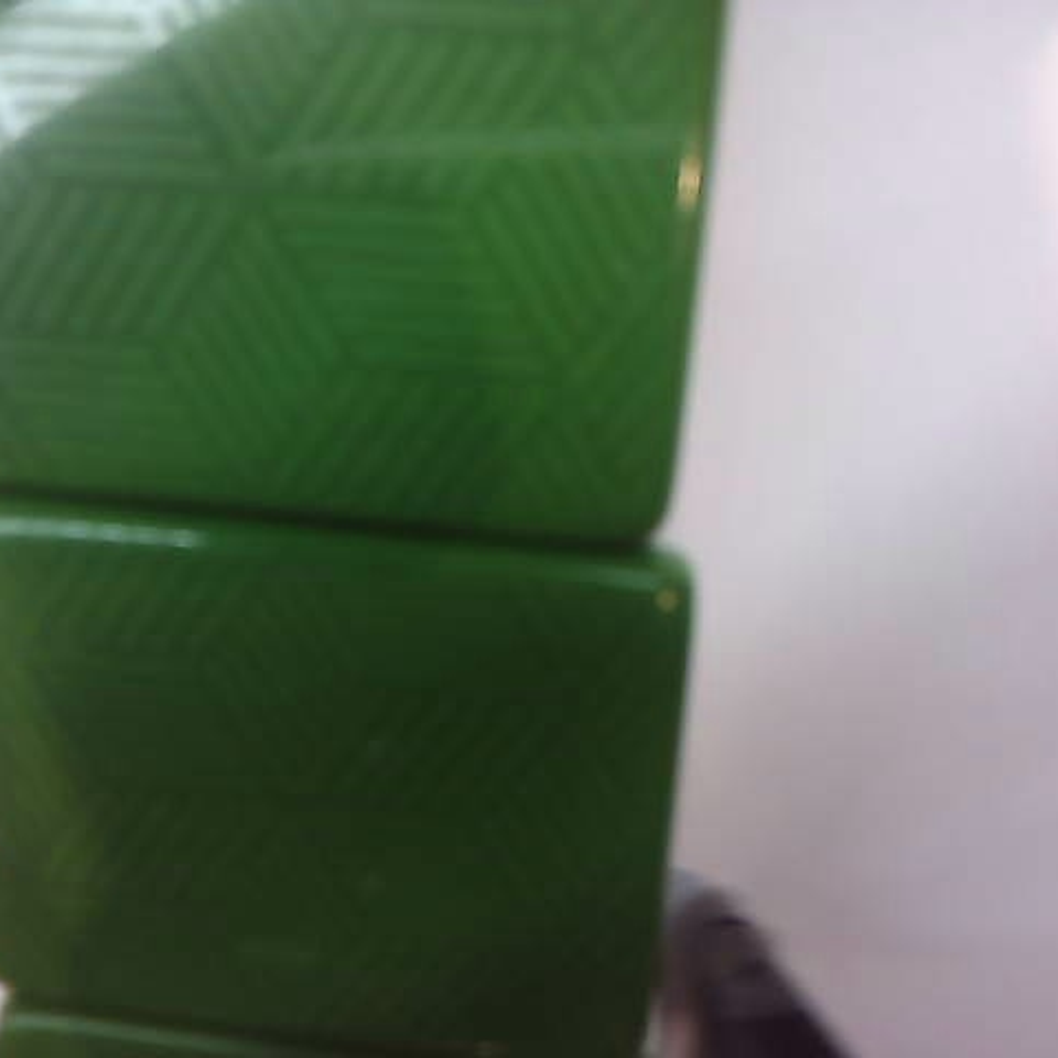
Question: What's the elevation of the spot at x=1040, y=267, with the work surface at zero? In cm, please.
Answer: 0.0

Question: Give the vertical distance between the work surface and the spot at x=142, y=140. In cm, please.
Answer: 4.6

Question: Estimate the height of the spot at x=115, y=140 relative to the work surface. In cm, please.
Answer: 4.6

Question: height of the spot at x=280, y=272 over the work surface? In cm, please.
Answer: 4.6

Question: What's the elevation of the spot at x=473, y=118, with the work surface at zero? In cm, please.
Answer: 4.6

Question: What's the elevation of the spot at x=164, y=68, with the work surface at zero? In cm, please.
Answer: 4.6

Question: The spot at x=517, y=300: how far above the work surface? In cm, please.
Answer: 4.6

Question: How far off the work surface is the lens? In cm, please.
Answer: 9.6

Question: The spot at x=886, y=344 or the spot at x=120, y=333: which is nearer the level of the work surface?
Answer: spot at x=886, y=344

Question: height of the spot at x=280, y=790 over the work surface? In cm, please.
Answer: 4.5

